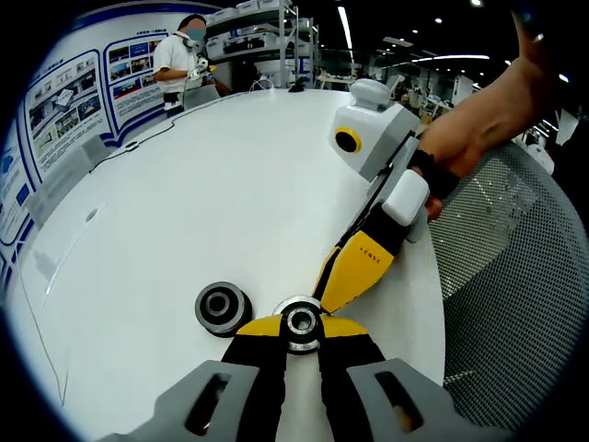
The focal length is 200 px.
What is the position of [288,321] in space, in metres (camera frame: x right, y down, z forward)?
(-0.006, 0.062, 0.116)

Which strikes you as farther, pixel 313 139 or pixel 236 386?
pixel 313 139

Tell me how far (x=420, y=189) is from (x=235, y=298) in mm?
144

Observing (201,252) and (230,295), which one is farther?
(201,252)

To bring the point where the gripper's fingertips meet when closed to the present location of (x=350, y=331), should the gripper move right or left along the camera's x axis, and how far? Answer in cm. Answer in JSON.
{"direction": "right", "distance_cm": 2.3}

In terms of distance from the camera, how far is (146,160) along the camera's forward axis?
1.286 feet

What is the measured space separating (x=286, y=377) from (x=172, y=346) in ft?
0.319

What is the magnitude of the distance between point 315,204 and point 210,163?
0.746ft

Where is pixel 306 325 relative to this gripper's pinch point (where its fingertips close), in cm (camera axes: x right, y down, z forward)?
(0.2, 1.2, 1.0)

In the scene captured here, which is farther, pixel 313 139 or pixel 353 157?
pixel 313 139

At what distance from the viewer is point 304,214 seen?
0.733 ft

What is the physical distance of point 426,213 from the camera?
0.138 m

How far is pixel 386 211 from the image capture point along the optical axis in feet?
0.336

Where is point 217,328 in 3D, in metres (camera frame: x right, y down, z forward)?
(-0.057, 0.072, 0.115)

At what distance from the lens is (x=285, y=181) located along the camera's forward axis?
0.891 ft

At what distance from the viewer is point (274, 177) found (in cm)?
28.1

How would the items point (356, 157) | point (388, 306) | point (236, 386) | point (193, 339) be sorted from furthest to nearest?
1. point (356, 157)
2. point (388, 306)
3. point (193, 339)
4. point (236, 386)

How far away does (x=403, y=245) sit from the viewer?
188 millimetres

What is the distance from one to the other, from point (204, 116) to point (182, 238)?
73.6 cm

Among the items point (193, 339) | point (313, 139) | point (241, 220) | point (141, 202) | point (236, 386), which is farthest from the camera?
point (313, 139)

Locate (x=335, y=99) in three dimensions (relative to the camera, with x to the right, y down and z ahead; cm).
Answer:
(18.7, -63.8, 82.8)

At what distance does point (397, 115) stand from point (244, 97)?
1.228 meters

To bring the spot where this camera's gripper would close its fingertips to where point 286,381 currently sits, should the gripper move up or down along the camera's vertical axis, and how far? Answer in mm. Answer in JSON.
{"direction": "down", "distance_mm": 50}

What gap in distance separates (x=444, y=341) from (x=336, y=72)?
551.1 centimetres

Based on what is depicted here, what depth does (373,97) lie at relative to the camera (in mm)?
134

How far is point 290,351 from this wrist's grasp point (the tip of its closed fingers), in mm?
25

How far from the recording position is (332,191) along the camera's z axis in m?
0.253
